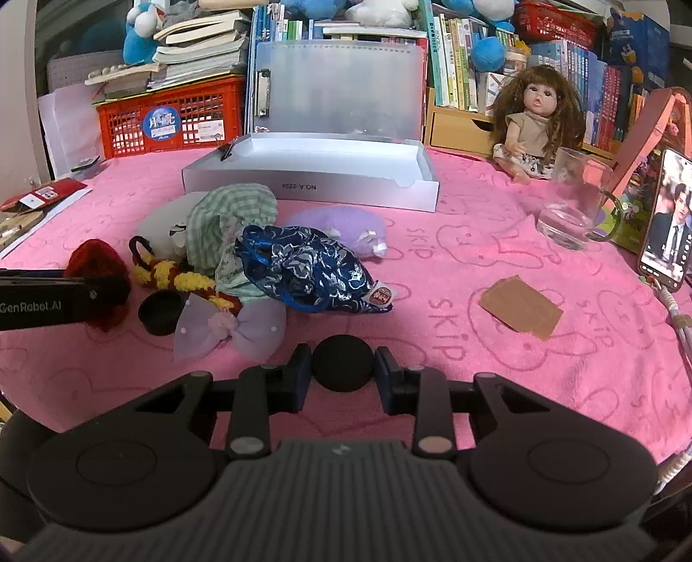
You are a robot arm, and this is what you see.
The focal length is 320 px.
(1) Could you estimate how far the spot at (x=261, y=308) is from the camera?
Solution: The camera is 18.3 cm from the spot at (x=261, y=308).
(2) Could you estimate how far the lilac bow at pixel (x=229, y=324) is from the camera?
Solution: The camera is 17.0 cm from the lilac bow at pixel (x=229, y=324).
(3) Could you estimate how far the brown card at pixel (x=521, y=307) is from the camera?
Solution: The camera is 21.2 cm from the brown card at pixel (x=521, y=307).
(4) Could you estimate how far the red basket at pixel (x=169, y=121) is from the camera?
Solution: The camera is 56.6 cm from the red basket at pixel (x=169, y=121).
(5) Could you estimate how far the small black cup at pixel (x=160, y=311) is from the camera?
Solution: The camera is 18.7 cm from the small black cup at pixel (x=160, y=311).
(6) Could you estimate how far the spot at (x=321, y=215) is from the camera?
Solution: The camera is 23.0 cm from the spot at (x=321, y=215).
